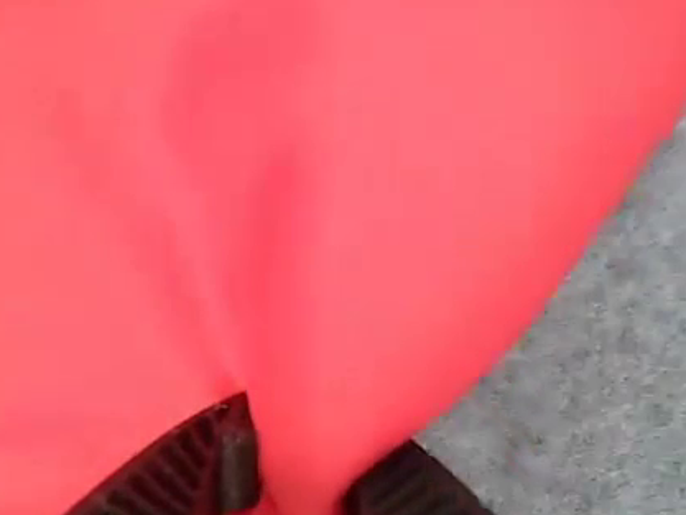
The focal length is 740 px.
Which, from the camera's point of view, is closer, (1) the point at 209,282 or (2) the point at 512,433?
(1) the point at 209,282

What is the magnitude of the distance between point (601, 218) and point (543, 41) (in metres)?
0.039

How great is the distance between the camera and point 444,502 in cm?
10.4

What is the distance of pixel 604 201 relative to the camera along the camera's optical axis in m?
0.146

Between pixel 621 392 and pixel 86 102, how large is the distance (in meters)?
0.131

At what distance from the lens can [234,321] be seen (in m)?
0.142

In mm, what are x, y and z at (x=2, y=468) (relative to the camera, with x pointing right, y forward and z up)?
(-69, 149, -43)

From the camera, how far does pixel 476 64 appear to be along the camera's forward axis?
13.1 cm

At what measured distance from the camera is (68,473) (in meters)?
0.150

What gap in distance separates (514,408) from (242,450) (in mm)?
76

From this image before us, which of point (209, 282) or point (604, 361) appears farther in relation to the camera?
point (604, 361)

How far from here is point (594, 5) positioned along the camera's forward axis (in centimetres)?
13.1

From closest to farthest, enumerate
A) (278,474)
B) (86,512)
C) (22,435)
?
(86,512) → (278,474) → (22,435)

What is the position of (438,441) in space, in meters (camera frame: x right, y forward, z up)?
(0.022, 0.172, -0.043)

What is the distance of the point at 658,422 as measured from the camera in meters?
0.176

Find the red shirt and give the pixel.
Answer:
[290,199]

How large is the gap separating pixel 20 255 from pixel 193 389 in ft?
0.135

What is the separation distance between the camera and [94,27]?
0.424ft
